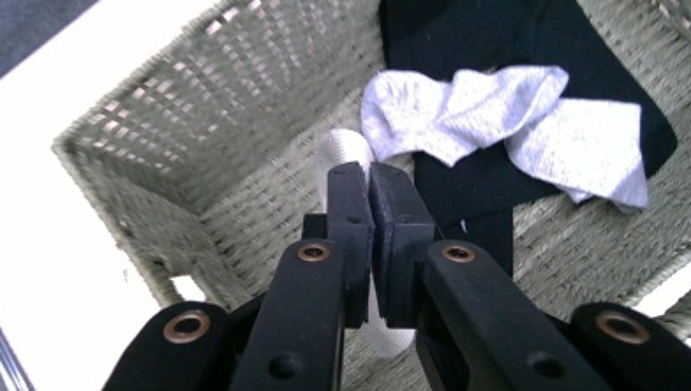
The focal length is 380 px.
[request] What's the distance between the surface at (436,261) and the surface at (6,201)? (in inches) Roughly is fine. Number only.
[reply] 16
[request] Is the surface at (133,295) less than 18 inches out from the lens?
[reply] yes
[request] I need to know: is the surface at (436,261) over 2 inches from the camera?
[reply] yes
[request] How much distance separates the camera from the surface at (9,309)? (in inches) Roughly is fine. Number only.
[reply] 12
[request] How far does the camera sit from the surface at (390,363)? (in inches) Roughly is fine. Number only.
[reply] 11
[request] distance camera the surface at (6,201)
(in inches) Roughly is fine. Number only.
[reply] 13
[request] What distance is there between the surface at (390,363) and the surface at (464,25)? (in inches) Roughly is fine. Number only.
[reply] 10
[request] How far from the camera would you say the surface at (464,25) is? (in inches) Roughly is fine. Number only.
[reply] 12
